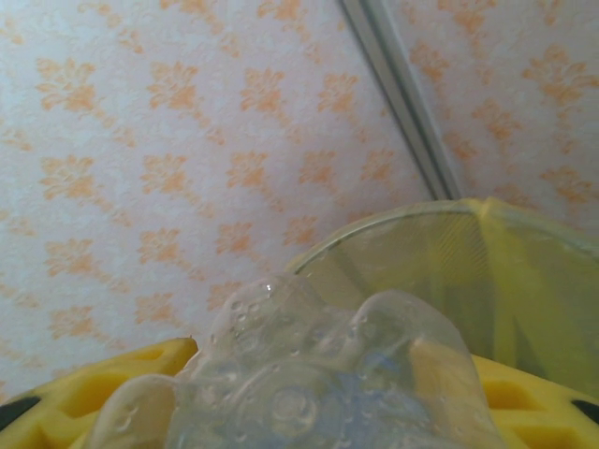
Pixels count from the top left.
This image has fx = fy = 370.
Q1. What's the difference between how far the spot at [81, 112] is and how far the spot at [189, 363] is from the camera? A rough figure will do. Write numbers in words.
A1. twenty-seven centimetres

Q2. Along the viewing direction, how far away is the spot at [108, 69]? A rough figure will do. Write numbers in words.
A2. thirty-four centimetres

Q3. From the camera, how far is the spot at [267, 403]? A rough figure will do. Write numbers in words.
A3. seven centimetres

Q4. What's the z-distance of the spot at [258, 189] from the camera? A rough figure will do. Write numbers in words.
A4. forty-six centimetres

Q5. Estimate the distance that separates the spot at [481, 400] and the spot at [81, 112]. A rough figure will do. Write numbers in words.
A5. forty centimetres

